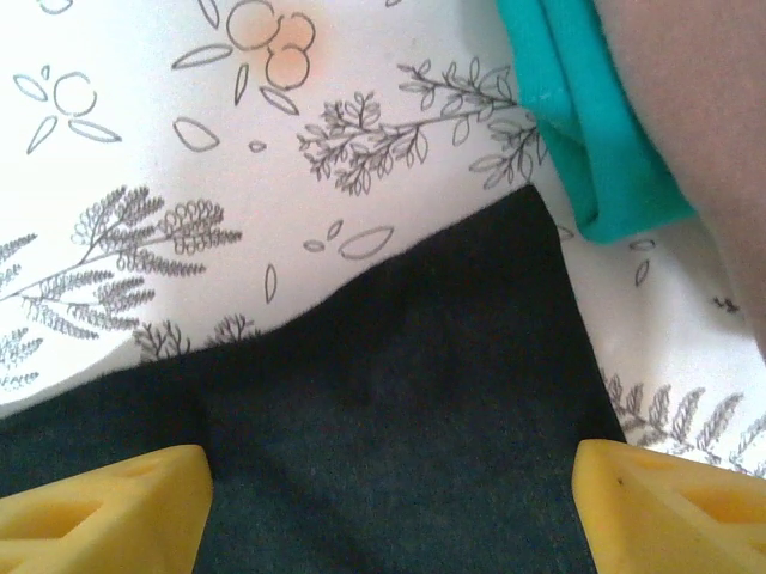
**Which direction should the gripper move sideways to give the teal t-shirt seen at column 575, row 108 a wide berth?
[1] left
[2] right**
[1]

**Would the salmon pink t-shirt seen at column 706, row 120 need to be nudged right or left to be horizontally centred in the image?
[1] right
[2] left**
[2]

